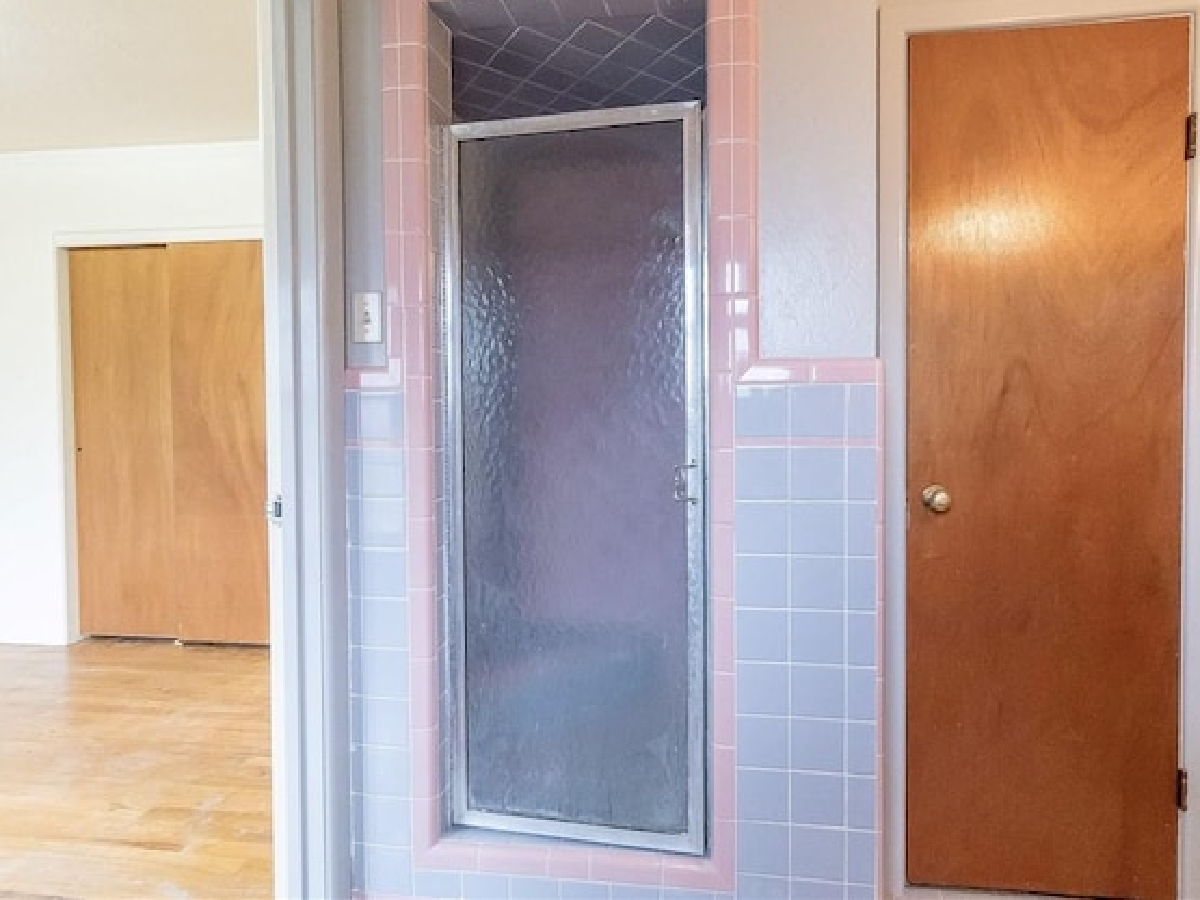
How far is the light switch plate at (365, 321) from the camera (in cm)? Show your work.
Endpoints: (367, 291), (367, 343)
True span ≈ 11.1 cm
Apparent span = 343 - 291 = 52 px
Focal length ≈ 710 px
Distance = focal length · true span / apparent span = 710 · 11.1 / 52 = 151.6 cm
